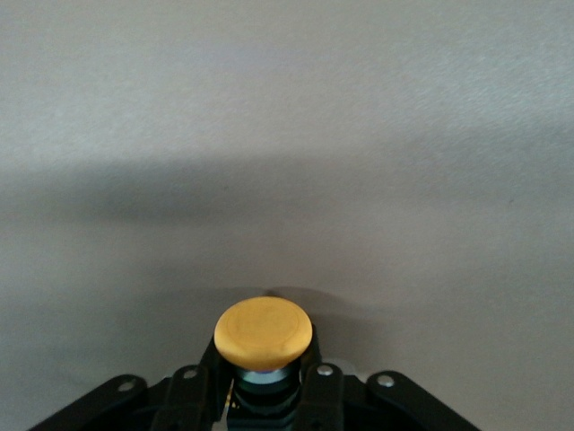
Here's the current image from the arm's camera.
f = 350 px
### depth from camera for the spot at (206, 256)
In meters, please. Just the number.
0.164

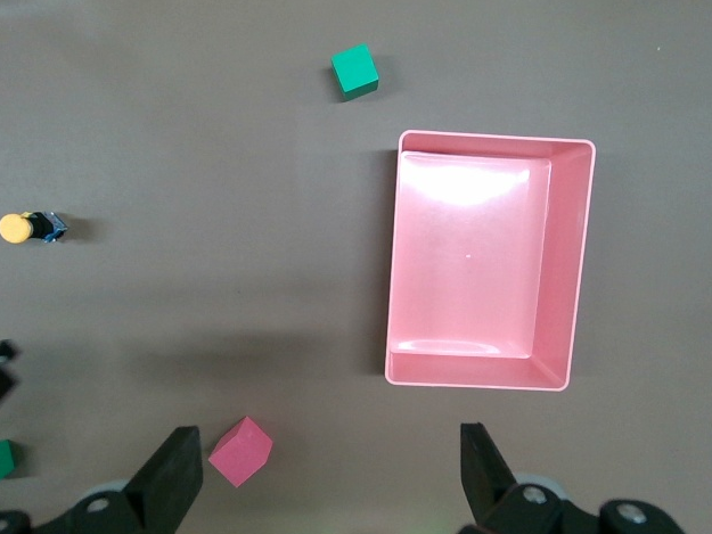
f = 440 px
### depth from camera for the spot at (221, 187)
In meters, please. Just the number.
0.638

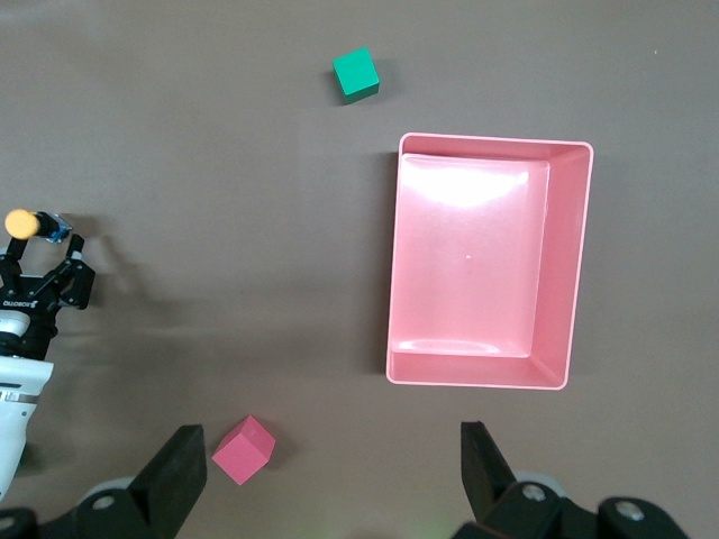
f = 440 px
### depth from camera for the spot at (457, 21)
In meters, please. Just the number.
0.603

